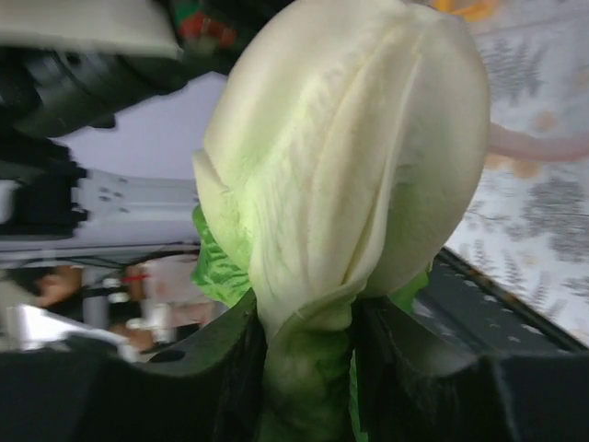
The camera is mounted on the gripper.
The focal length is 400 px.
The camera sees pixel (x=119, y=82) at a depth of 5.9 in.
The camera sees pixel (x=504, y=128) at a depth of 14.7 in.
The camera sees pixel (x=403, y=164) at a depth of 3.8 in.
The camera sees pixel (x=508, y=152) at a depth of 14.6 in.
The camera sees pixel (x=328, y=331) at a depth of 3.9 in.
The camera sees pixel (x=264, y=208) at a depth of 4.0 in.
